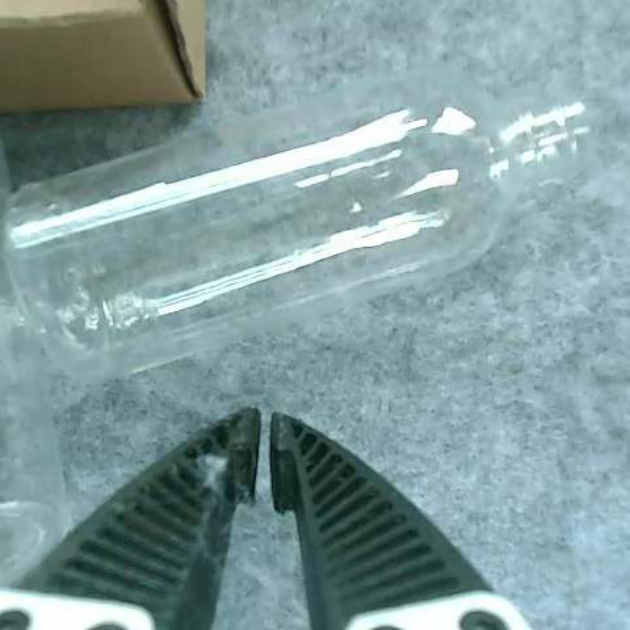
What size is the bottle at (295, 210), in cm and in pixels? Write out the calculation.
Actual span ≈ 14.0 cm
Edge pixels: (21, 297), (580, 122)
Apparent span = sqrt((580 - 21)^2 + (297 - 122)^2) = 586 px
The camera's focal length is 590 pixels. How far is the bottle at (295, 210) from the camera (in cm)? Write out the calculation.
Depth = focal length * actual span / apparent span = 590 * 14.0 / 586 = 14.1 cm
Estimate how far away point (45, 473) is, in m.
0.14
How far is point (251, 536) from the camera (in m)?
0.13
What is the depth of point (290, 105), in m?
0.15
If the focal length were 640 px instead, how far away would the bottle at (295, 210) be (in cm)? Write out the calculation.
Depth = focal length * actual span / apparent span = 640 * 14.0 / 586 = 15.3 cm
